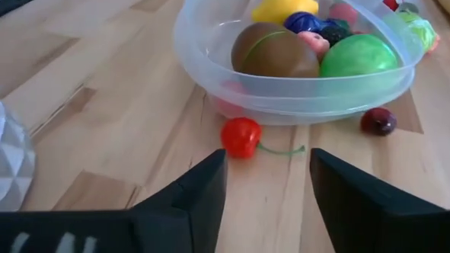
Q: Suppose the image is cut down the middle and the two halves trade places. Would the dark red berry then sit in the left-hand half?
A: yes
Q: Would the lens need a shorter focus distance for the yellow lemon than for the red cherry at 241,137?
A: no
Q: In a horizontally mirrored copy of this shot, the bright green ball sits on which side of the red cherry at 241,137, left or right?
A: left
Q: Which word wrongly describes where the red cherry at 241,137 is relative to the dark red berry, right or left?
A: right
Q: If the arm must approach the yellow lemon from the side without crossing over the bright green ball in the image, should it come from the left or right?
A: left
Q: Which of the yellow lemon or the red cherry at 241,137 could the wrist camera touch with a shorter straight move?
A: the red cherry
